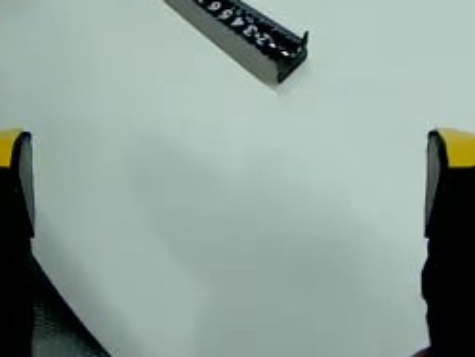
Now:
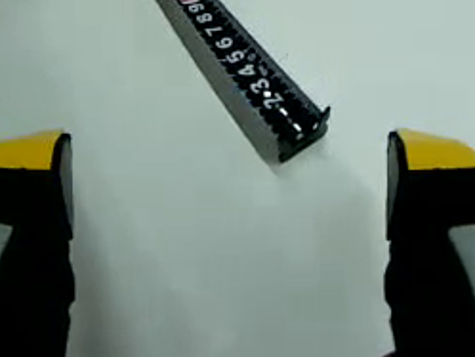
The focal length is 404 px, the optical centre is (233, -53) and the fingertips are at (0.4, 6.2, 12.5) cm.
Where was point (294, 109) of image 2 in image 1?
[281, 40]
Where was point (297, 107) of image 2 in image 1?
[283, 38]
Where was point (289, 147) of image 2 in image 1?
[284, 68]
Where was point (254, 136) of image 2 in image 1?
[254, 70]
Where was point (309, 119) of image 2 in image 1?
[294, 45]
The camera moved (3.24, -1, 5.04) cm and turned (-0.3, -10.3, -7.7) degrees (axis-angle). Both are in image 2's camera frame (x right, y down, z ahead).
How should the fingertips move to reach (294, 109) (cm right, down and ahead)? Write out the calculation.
In image 1: (281, 40)
Lens distortion: too large to triangulate
Estimated depth ≈ 15.3 cm
Right of the camera ≈ 2.5 cm
Down from the camera ≈ 6.6 cm
Offset = (right, down, depth) − fingertips = (2.5, 6.6, 15.3) − (0.4, 6.2, 12.5) = (2.1, 0.4, 2.8) cm
Between the fingers? no
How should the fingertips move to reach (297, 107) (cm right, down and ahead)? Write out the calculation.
In image 1: (283, 38)
Lens distortion: too large to triangulate
Estimated depth ≈ 15.3 cm
Right of the camera ≈ 2.6 cm
Down from the camera ≈ 6.5 cm
Offset = (right, down, depth) − fingertips = (2.6, 6.5, 15.3) − (0.4, 6.2, 12.5) = (2.2, 0.3, 2.8) cm
Between the fingers? no
